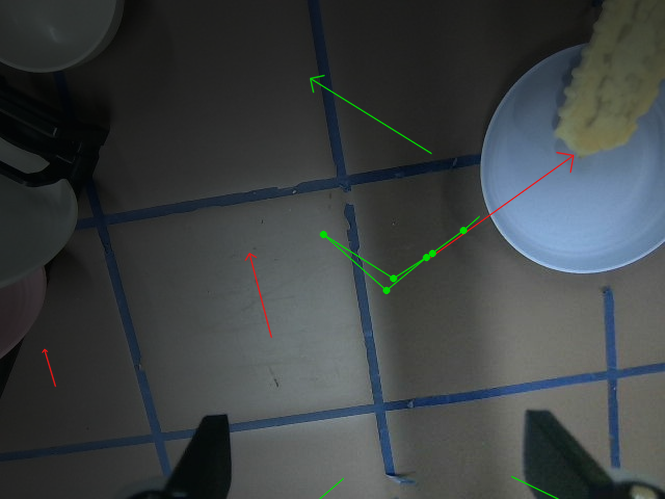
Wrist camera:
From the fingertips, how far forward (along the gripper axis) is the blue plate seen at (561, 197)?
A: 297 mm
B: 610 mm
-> A
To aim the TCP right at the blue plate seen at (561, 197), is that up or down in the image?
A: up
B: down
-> A
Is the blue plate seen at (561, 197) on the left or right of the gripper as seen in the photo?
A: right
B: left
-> A
